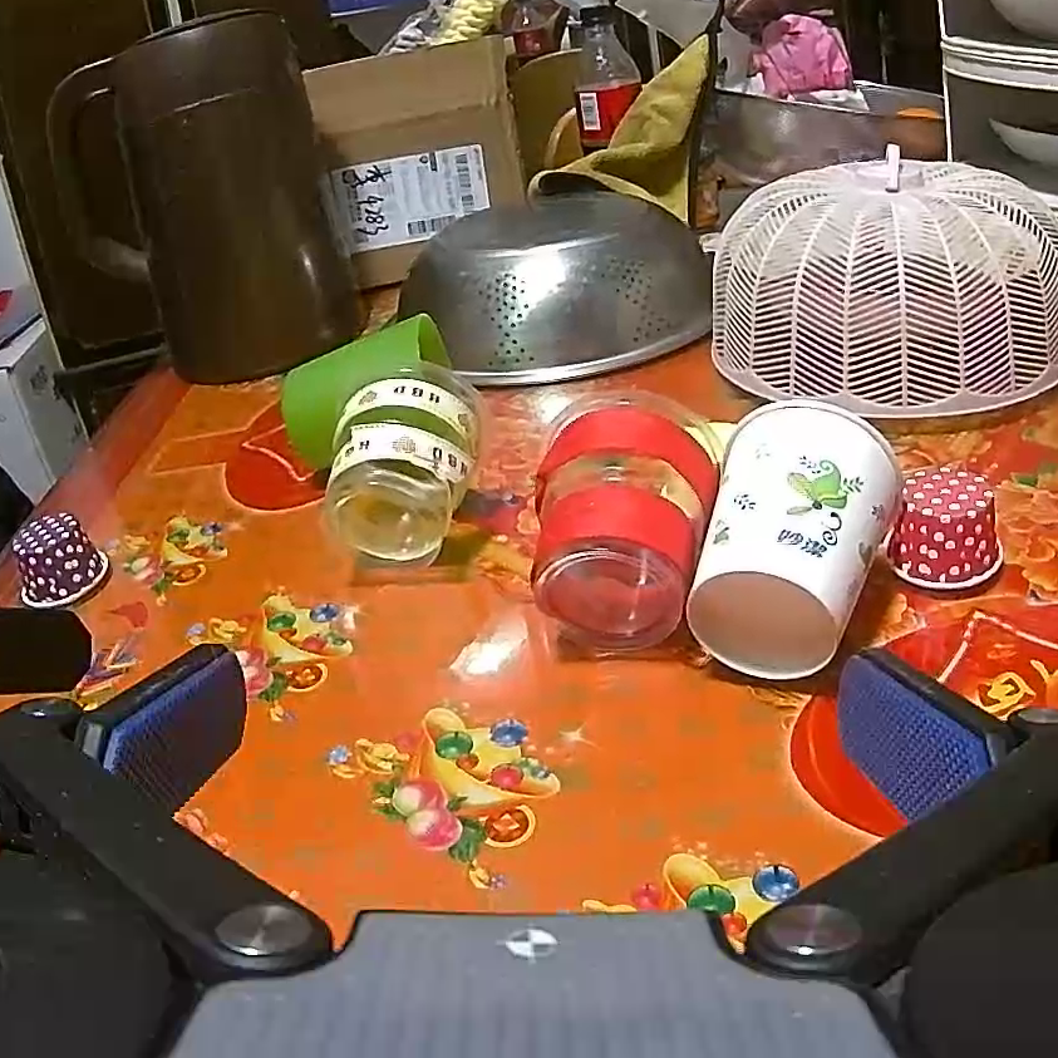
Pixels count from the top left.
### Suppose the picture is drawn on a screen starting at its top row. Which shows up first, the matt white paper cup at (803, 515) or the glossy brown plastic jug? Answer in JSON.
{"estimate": "the glossy brown plastic jug"}

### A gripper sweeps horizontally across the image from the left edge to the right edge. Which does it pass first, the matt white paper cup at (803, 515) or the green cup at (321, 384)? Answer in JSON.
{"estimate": "the green cup"}

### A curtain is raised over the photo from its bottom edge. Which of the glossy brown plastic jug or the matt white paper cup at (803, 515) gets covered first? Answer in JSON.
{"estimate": "the matt white paper cup"}

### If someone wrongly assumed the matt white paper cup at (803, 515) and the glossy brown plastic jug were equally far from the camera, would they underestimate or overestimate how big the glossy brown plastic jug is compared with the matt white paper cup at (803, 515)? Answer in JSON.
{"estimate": "underestimate"}

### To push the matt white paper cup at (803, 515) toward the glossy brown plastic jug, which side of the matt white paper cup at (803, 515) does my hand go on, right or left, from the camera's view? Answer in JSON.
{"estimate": "right"}

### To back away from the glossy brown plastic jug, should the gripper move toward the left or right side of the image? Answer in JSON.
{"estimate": "right"}

